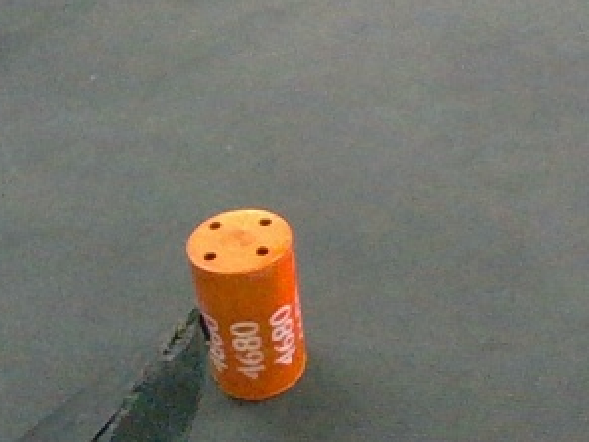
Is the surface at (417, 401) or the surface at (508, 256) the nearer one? The surface at (417, 401)
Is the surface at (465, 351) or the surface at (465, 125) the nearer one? The surface at (465, 351)
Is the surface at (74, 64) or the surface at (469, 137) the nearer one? The surface at (469, 137)
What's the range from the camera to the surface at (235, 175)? Approximately 0.563 m
